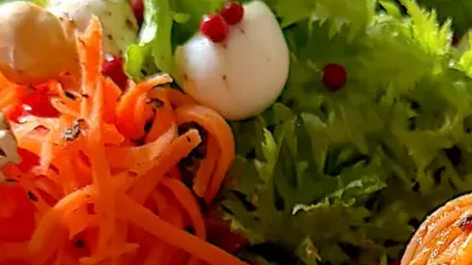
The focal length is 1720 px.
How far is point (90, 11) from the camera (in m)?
0.376
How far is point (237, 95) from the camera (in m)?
0.371
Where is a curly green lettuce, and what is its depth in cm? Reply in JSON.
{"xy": [326, 13], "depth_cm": 38.1}
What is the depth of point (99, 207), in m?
0.363
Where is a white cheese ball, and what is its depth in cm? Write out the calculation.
Pixel: (236, 64)
Edge pixels: (192, 95), (284, 34)
Size in the image = sqrt((284 - 192)**2 + (95 - 34)**2) = 110 px
Actual size ~ 2.4 cm
Depth = focal length * actual size / size in the image = 1720 * 2.4 / 110 = 37.5 cm
